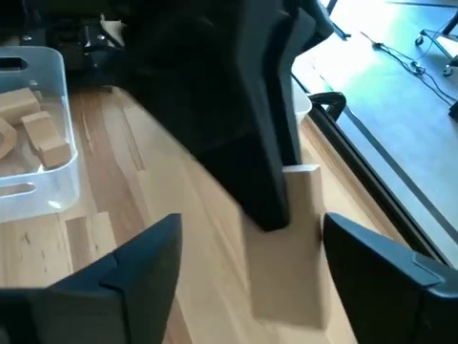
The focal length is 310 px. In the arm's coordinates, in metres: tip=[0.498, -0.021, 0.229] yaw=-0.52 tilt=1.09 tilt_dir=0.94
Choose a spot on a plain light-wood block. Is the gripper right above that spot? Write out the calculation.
Plain light-wood block: pixel (9, 105)
Where the gripper would land: (257, 224)
Error right in the picture ~ -0.241 m
Error up in the picture ~ 0.244 m
Picture right, in the arm's axes = (cos(yaw), sin(yaw)) = (cos(-0.52), sin(-0.52)) = (0.868, -0.497)
Picture up, in the arm's axes = (-sin(yaw), cos(yaw)) = (0.497, 0.868)
Move = error right * picture right + error up * picture up = -0.241 * (0.868, -0.497) + 0.244 * (0.497, 0.868) = (-0.088, 0.332) m
New position = tip + move = (0.498, -0.021) + (-0.088, 0.332) = (0.410, 0.311) m
Length of the move = sqrt((-0.088)**2 + 0.332**2) = 0.343 m
Lined up (within 0.02 m)? 0.343 >= 0.02, so no
